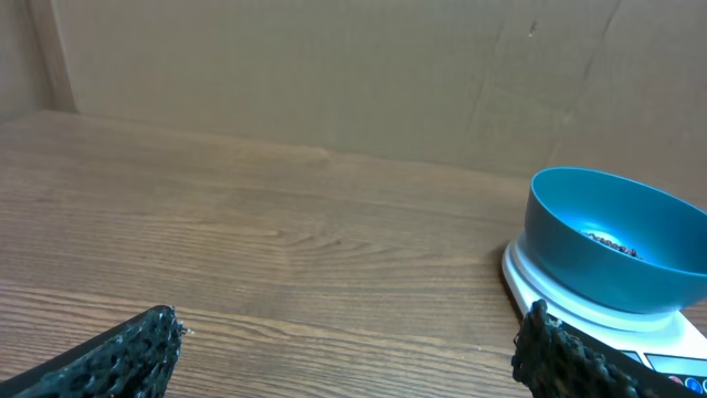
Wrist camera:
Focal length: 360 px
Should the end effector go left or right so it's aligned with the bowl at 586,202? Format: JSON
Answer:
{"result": "right"}
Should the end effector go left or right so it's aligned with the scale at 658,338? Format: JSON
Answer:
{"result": "right"}
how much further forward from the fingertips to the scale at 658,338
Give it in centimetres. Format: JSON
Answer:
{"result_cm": 14.7}
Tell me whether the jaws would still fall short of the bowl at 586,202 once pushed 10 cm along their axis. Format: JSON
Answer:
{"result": true}
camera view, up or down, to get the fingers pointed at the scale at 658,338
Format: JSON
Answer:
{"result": "down"}
